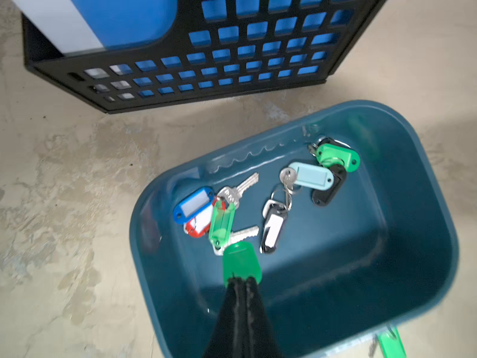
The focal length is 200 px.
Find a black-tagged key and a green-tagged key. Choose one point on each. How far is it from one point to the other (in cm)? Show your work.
Black-tagged key: pixel (276, 218), depth ≈ 21.0 cm
Green-tagged key: pixel (331, 154), depth ≈ 21.0 cm
Gap in the image plane ≈ 8.6 cm
Depth gap = 21.0 - 21.0 = 0.0 cm
Distance = √(gap in the image plane² + depth gap²) = √(8.6² + 0.0²) = 8.6 cm
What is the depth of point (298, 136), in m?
0.189
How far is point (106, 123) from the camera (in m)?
0.225
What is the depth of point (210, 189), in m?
0.215
